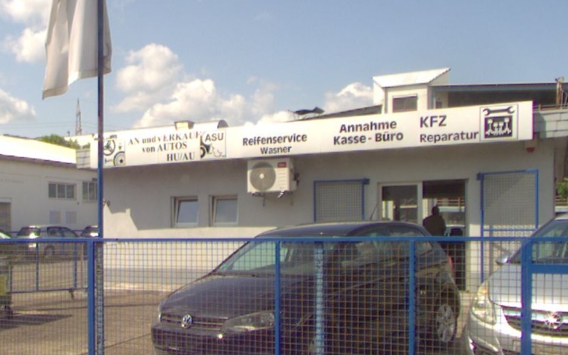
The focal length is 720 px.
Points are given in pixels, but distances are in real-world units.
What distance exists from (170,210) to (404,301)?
1171 centimetres

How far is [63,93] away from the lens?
6.41 meters

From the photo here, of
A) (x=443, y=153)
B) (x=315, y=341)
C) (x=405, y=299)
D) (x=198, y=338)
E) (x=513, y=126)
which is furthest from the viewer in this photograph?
(x=443, y=153)

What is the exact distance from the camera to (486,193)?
46.7 ft

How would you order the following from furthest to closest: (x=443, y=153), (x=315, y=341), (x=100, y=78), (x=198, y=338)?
(x=443, y=153) > (x=315, y=341) > (x=100, y=78) > (x=198, y=338)

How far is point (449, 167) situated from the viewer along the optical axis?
14.5 metres

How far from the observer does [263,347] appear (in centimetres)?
566

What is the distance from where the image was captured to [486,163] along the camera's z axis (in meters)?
14.3

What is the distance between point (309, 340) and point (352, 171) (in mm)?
8962

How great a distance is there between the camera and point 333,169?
49.7 ft

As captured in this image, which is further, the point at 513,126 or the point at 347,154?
the point at 347,154

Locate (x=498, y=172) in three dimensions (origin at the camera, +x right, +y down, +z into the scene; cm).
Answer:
(375, -4, 1421)

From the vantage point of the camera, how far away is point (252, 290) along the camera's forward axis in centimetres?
561

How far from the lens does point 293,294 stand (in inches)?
212

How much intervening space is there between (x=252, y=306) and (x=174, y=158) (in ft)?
33.6

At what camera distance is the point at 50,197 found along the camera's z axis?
112ft

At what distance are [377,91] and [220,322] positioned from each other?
77.1 metres

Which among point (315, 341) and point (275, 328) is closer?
point (275, 328)

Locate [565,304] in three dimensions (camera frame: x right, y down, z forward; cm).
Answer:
(196, 89, 564)

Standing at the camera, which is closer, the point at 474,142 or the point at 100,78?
the point at 100,78

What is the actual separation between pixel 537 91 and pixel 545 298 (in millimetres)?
77839

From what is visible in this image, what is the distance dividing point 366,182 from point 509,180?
2.47 metres

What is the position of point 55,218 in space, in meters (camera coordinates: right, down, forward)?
(-11.26, 1.85, 34.18)
